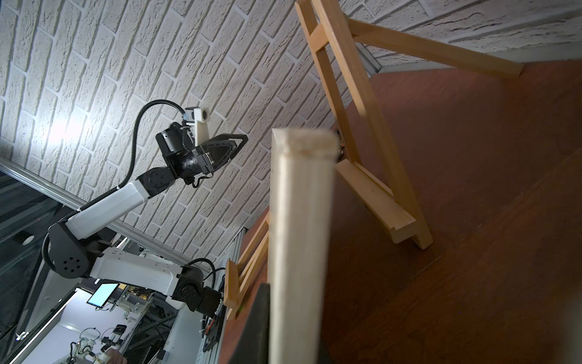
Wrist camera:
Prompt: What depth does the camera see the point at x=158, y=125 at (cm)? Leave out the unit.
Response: 73.2

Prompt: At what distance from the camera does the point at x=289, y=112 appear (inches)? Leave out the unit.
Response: 28.9

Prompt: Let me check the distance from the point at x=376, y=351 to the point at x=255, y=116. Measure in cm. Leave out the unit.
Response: 67.0

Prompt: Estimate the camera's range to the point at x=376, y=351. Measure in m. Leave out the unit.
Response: 0.214

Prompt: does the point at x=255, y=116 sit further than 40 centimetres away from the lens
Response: Yes

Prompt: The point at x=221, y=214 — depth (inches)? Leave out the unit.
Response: 34.2

